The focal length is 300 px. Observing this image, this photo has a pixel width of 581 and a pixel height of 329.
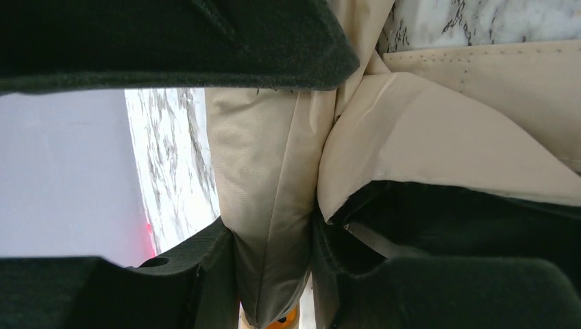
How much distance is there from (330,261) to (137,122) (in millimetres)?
420

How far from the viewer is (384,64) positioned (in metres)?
0.106

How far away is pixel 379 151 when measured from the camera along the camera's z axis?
85mm

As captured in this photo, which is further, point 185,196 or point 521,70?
point 185,196

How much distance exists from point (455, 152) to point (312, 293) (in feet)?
0.424

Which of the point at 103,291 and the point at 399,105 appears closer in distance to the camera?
the point at 103,291

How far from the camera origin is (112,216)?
1.661 feet

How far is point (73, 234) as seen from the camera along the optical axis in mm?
475

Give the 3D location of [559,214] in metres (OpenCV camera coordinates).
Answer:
(0.072, 0.013, 0.079)

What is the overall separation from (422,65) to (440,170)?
0.042 m

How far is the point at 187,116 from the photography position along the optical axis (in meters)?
0.270

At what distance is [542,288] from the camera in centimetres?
3.2

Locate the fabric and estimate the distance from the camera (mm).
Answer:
(270, 205), 101 mm

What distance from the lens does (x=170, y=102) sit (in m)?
0.296

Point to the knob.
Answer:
(286,319)

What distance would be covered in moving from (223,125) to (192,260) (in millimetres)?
47

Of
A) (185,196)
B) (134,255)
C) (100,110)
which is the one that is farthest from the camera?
(134,255)

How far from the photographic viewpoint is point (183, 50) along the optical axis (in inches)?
2.59

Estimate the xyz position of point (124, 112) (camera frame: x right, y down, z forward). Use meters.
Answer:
(-0.272, -0.089, 0.474)
